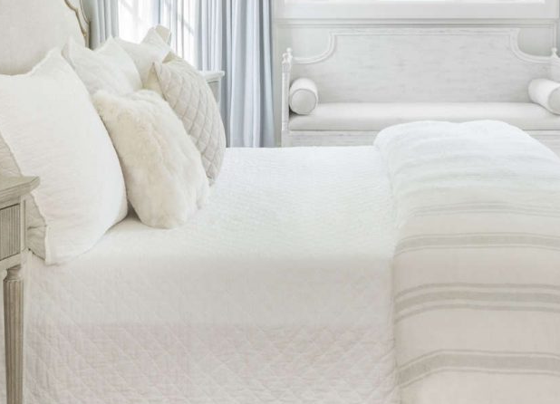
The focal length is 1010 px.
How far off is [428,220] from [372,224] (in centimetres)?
29

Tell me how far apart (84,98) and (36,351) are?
78 cm

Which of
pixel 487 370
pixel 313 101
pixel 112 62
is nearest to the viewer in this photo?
pixel 487 370

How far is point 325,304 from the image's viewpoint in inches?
101

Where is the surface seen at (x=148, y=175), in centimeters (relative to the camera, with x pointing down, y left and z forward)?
(-8, 38, 293)

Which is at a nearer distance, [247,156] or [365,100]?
[247,156]

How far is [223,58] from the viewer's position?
6.83m

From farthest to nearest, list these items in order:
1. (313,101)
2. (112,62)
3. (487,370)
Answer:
(313,101), (112,62), (487,370)

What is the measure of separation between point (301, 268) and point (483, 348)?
1.64 feet

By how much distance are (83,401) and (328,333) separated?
65 cm

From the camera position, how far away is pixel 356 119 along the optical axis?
6.16 m

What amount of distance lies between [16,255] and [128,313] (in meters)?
0.43

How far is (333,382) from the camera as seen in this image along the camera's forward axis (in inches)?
101

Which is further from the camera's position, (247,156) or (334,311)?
(247,156)

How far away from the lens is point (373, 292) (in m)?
2.56

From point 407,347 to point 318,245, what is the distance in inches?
15.0

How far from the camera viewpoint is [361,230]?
2.86 meters

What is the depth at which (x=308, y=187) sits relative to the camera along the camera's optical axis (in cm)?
353

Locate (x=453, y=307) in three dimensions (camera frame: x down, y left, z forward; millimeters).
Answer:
(262, -430, 2483)

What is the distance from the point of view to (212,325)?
2558 millimetres

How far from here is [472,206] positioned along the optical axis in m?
2.72

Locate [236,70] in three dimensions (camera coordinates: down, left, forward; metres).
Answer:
(-0.89, 0.30, 6.81)

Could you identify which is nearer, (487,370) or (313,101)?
(487,370)
